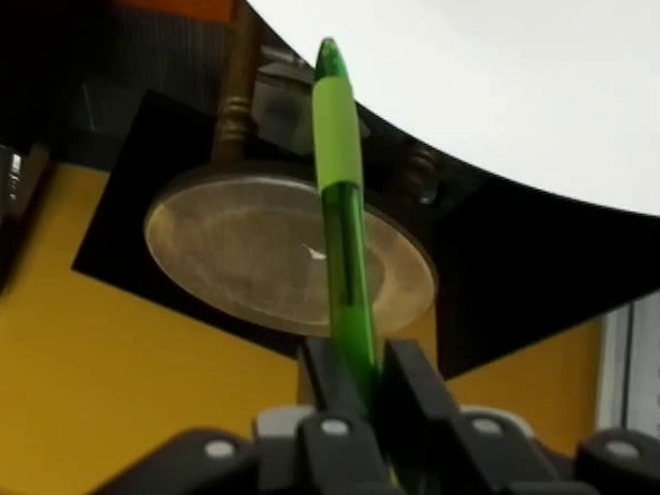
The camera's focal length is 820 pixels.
I'm trying to figure out if point <130, 409> or point <217, 191> is closer to the camera. Which?
Answer: point <217, 191>
Relative to the camera, is point <240, 221> nearer than point <274, 371>? Yes or no?
Answer: yes
Is point <522, 172> or point <119, 21> the nearer one?
Answer: point <522, 172>
Determine the distance from point <119, 21> to point <274, 371>. (in millimeters)
Answer: 739 millimeters
How far away does point <273, 439> sit from the point where this was shot (millimeters)?
Answer: 132 millimeters
